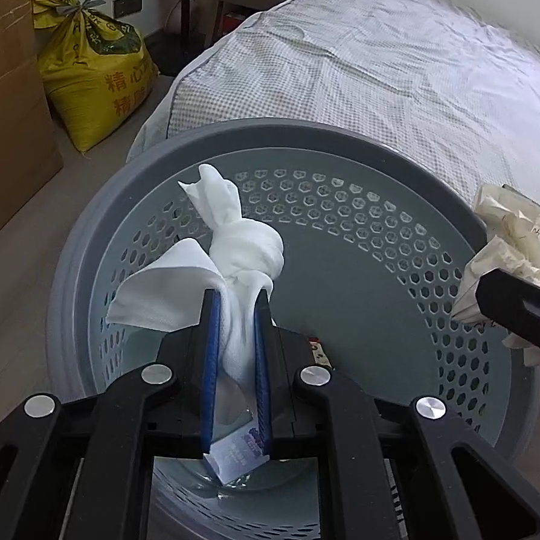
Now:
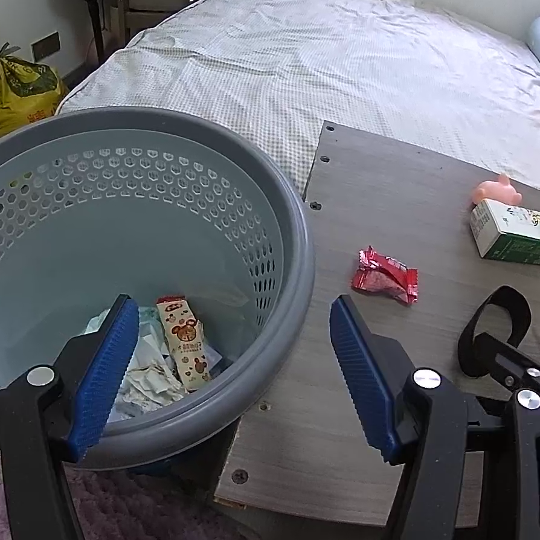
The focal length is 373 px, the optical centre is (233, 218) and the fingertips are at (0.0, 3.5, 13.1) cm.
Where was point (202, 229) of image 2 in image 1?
[365, 267]
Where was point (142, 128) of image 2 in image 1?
[331, 153]
